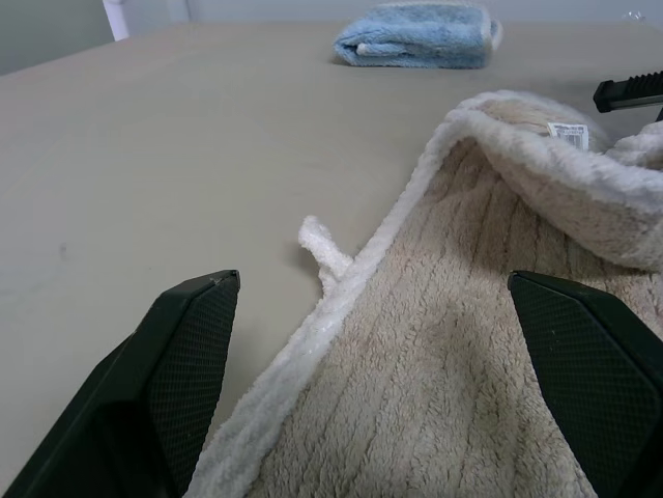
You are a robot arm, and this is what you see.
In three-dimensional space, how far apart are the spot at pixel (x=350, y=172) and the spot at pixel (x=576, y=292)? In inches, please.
roughly 7.1in
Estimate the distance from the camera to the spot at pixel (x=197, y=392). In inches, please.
roughly 2.9in
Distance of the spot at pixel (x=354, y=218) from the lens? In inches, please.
roughly 8.1in
